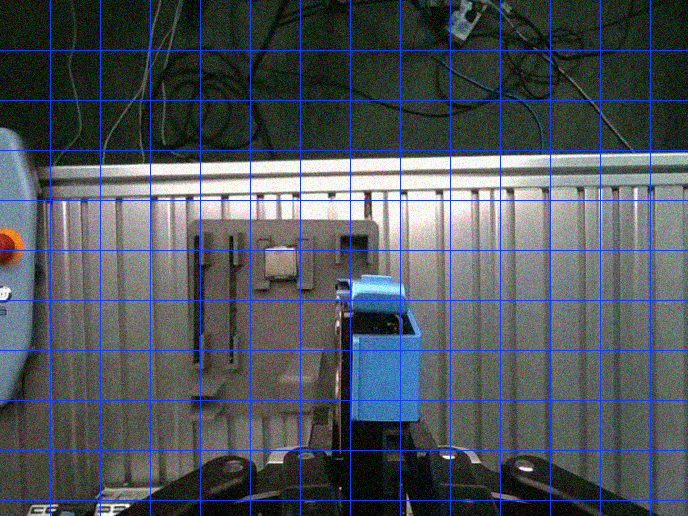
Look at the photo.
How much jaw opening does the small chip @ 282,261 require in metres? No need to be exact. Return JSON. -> {"answer_m": 0.03}
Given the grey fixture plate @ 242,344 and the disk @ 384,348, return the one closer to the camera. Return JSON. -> {"answer": "disk"}
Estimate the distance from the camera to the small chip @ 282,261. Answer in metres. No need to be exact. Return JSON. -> {"answer_m": 0.45}
